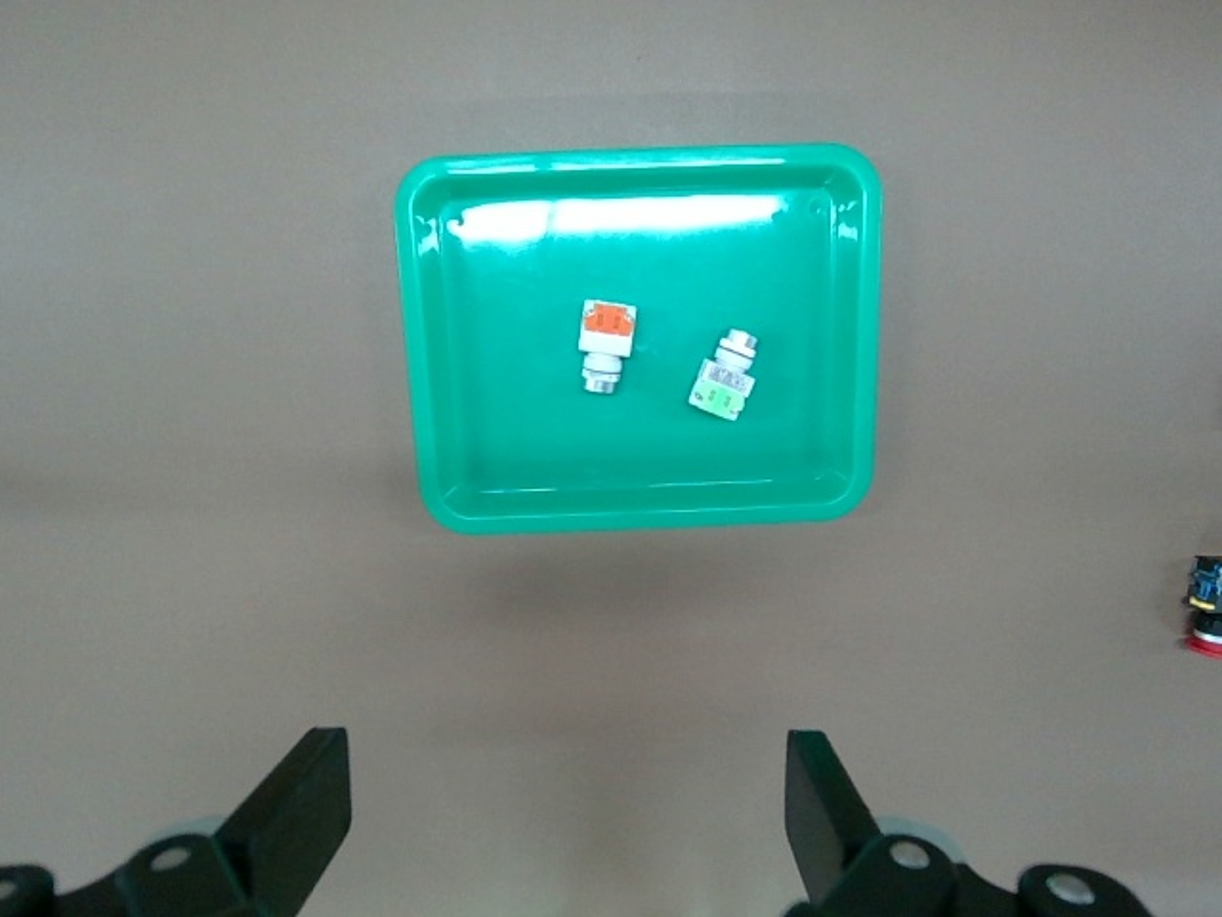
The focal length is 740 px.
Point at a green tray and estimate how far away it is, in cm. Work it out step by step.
Location: (757, 239)
Opposite edges: (407, 346), (877, 331)
Apparent size = sqrt((877 - 407)^2 + (346 - 331)^2) = 470 px
Real size ≈ 32.9 cm
Depth = focal length * real size / apparent size = 740 * 32.9 / 470 = 51.8 cm
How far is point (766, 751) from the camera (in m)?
0.62
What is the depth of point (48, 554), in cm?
57.3
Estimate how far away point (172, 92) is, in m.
0.50
